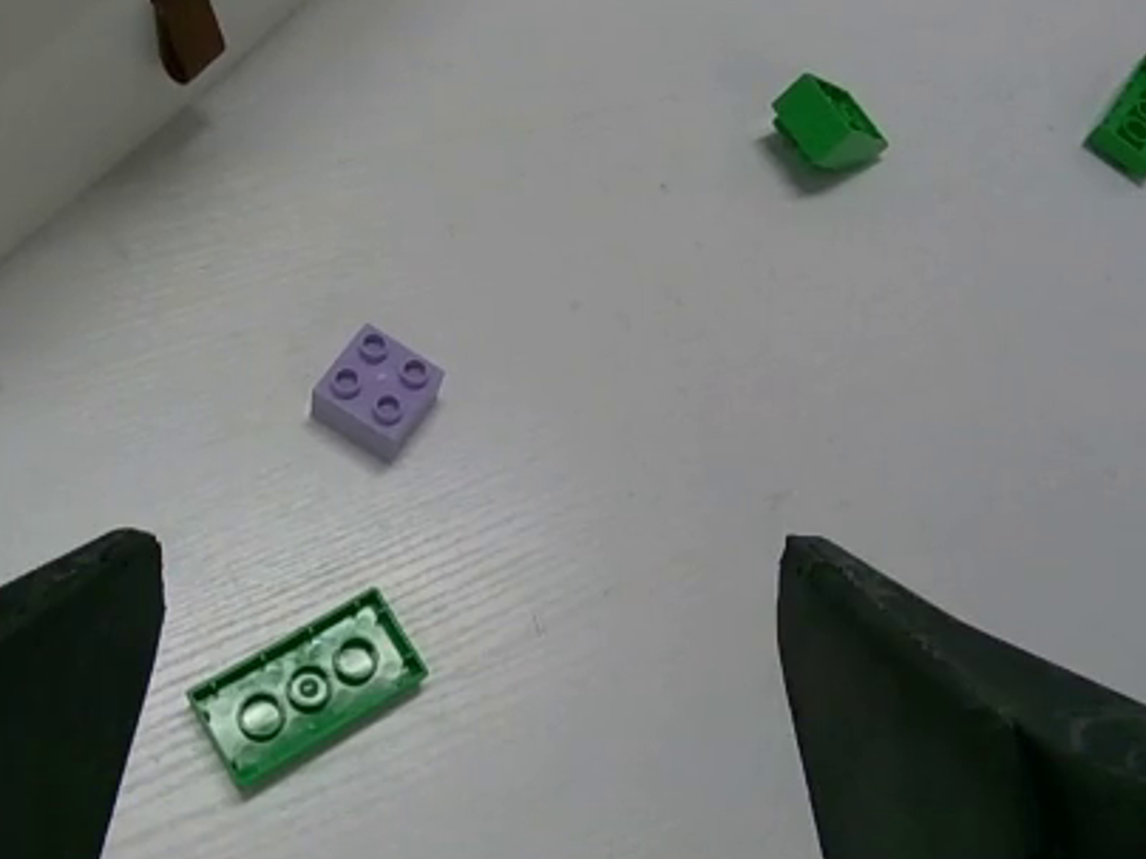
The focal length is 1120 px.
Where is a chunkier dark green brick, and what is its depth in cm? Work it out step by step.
Position in the image: (338, 670)
Edge pixels: (215, 741), (404, 637)
Span in pixels = sqrt((404 - 215)^2 + (741 - 637)^2) = 216 px
Physical span ≈ 6.2 cm
Distance from the camera = focal length * physical span / span in pixels = 1120 * 6.2 / 216 = 32.1 cm
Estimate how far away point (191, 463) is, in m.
0.36
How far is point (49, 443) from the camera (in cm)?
35.2
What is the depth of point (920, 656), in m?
0.10
